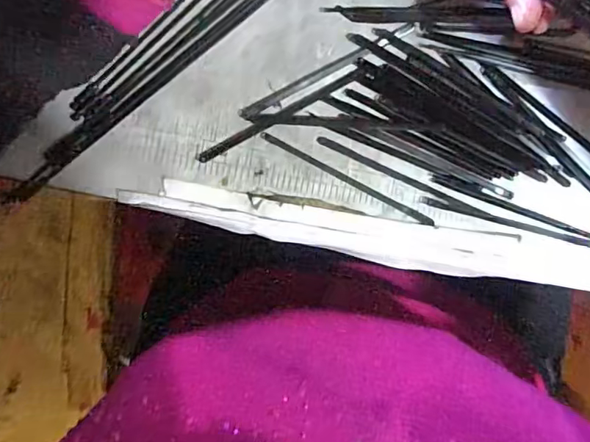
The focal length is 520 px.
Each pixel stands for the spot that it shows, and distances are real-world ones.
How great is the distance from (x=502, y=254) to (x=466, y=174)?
48 millimetres

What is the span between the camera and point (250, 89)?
26.4 centimetres

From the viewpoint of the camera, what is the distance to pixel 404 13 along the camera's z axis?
0.842ft

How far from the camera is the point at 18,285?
0.50 metres

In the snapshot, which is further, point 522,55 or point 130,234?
point 130,234

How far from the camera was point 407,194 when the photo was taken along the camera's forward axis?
27.0 cm

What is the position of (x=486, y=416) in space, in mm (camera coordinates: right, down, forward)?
(96, 96, 257)

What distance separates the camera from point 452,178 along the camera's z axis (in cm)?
26.8

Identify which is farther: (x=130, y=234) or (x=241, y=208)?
(x=130, y=234)

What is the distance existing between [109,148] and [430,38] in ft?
0.57

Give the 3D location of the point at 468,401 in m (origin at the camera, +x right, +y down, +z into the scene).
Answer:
(0.089, 0.092, 0.264)

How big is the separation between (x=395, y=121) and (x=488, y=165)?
0.181ft

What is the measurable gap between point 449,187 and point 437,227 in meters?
0.02

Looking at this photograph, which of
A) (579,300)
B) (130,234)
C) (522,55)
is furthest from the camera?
(579,300)

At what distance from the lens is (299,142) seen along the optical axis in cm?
26.8

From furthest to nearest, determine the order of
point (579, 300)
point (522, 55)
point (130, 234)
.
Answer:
1. point (579, 300)
2. point (130, 234)
3. point (522, 55)

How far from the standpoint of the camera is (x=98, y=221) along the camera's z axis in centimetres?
48.6

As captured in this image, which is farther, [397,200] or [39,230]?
[39,230]

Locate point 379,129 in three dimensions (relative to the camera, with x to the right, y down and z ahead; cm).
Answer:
(4.5, -4.8, 26.5)

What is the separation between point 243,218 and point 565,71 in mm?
187

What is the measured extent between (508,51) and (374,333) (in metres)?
0.18

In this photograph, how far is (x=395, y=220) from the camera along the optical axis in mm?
272

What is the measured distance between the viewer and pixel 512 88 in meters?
0.26
